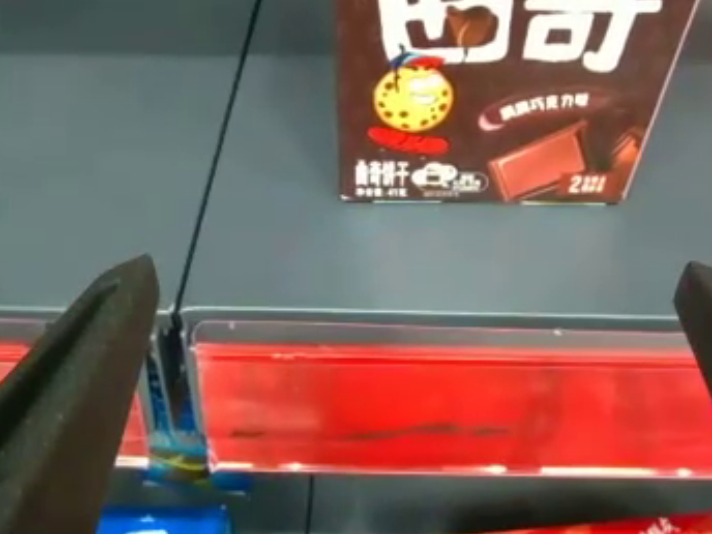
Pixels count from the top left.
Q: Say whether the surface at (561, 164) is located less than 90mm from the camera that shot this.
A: No
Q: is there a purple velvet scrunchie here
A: No
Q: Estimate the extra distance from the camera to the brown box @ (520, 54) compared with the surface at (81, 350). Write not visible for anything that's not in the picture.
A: 90mm
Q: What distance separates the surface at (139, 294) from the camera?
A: 110mm
